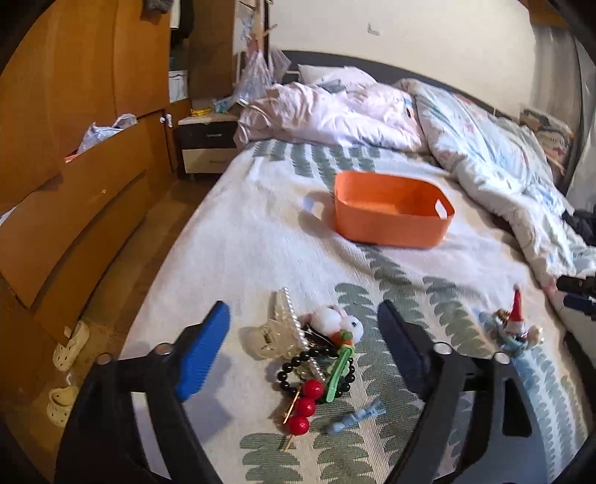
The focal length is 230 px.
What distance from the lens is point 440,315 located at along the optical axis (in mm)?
245

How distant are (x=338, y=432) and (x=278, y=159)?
1.937ft

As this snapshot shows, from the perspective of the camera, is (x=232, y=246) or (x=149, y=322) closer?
(x=149, y=322)

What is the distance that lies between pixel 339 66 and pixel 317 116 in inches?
34.66

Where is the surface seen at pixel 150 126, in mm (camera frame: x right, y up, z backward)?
(-808, 635, -941)

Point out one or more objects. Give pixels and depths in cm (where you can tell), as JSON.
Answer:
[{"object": "wooden floor", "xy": [122, 261], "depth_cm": 80.8}, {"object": "cream wall", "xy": [409, 33]}, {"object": "plastic bag", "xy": [102, 130]}, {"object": "orange-brown wooden wardrobe", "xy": [74, 123]}, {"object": "dark headboard", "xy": [321, 61], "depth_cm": 111.8}, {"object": "rumpled pink-white duvet", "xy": [335, 115], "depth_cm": 66.7}]

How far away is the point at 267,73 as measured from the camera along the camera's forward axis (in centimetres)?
94.9

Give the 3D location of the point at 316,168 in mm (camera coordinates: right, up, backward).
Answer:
(44, 188, -556)

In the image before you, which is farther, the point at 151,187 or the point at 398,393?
the point at 151,187

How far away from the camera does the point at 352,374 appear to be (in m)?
0.19

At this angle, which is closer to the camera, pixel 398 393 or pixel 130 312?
pixel 398 393

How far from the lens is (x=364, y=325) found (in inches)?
9.61

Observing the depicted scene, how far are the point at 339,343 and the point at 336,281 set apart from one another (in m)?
0.10

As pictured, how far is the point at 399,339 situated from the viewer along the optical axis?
0.08m

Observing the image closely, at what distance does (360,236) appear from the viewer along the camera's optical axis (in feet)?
1.12

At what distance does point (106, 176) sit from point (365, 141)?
0.91m

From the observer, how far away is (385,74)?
1132 mm

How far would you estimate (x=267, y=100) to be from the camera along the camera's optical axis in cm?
70.5
